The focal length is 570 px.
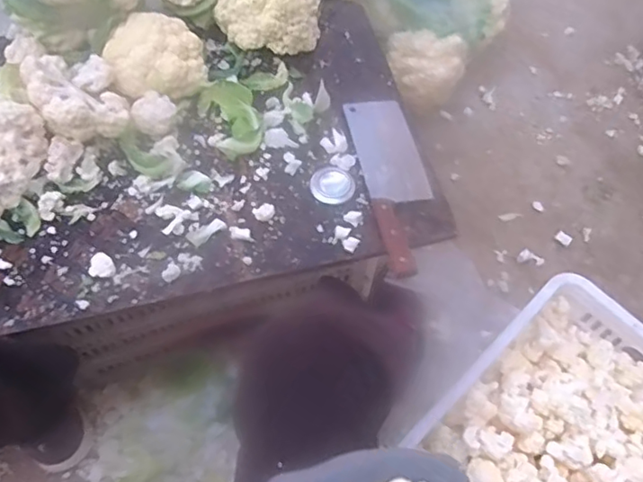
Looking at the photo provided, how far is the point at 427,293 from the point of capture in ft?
3.303

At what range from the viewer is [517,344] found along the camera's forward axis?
0.781 meters

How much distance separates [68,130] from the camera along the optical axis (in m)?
0.761

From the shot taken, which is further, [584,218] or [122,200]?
[584,218]

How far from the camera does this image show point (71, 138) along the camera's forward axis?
0.795 m

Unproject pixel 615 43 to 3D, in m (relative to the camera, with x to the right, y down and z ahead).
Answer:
(0.772, -0.519, 1.464)

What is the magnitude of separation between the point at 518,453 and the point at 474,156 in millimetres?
708

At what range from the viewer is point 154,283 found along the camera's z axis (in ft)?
2.378

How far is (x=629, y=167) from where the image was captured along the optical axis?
1259 millimetres

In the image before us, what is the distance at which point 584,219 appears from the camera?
1.172m

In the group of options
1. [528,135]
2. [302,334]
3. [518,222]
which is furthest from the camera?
[528,135]

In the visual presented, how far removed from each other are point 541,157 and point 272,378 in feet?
3.169

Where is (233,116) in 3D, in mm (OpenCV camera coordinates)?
(-131, -186, 857)

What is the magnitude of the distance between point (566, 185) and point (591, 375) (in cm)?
58.9

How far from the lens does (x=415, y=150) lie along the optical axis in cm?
84.7

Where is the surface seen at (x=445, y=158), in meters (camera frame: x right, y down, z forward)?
(0.267, -0.177, 1.215)

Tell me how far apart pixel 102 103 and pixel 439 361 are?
2.125 ft

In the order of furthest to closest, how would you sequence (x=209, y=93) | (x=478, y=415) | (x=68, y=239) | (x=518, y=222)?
(x=518, y=222), (x=209, y=93), (x=68, y=239), (x=478, y=415)

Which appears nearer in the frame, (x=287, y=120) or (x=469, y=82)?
(x=287, y=120)

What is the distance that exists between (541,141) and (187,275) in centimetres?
90.2

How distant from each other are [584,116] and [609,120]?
59 millimetres

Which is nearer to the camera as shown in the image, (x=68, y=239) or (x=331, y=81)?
(x=68, y=239)

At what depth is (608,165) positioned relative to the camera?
125.7 centimetres
